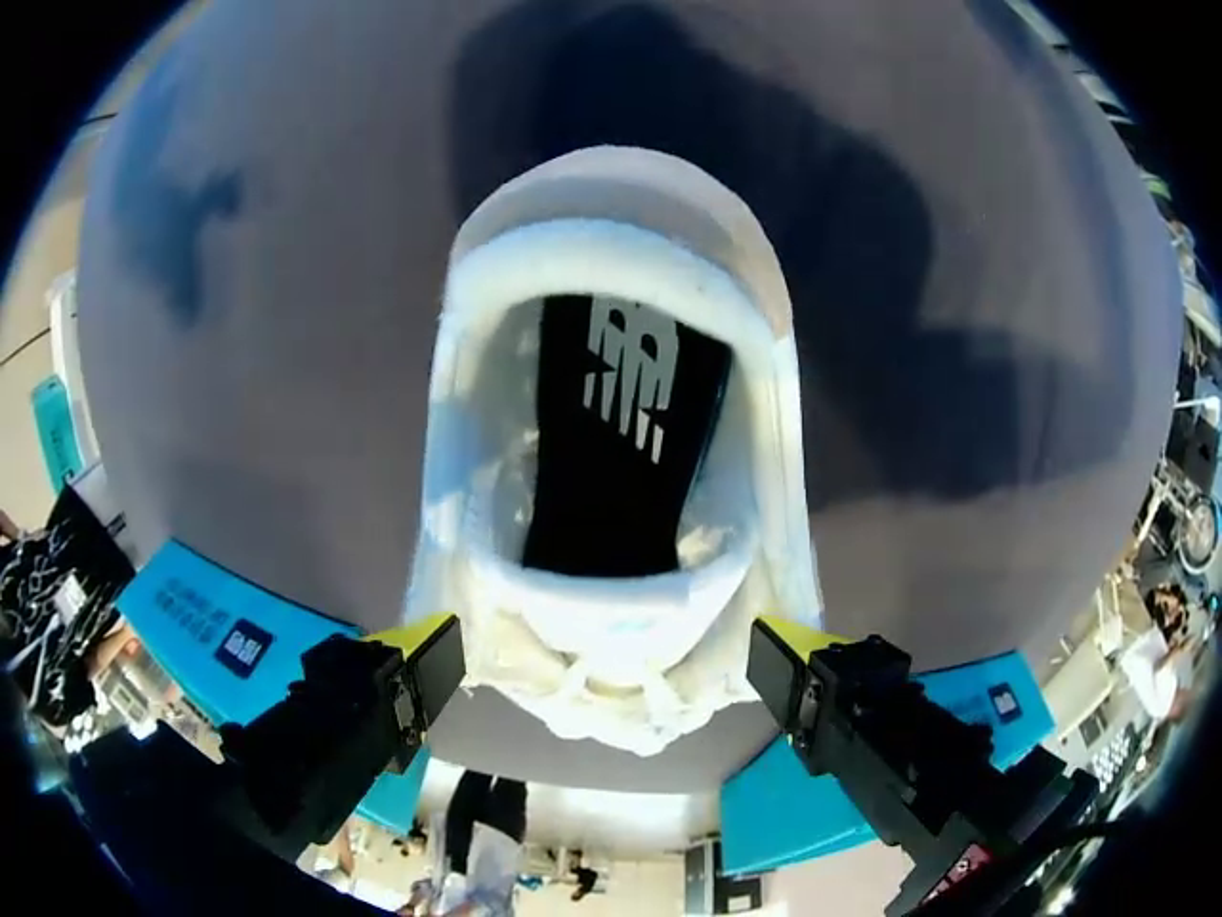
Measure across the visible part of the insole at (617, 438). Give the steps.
True size ≈ 5.7 cm
Endpoints: (538, 433), (706, 445)
Apparent size = sqrt((706 - 538)^2 + (445 - 433)^2) = 168 px
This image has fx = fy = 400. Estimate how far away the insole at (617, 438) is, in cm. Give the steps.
Distance from the camera = focal length * true size / apparent size = 400 * 5.7 / 168 = 13.6 cm
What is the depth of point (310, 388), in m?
0.18
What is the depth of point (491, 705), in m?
0.32
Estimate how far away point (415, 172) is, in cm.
12.6
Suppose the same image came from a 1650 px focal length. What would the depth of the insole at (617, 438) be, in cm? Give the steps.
Distance from the camera = focal length * true size / apparent size = 1650 * 5.7 / 168 = 56.0 cm
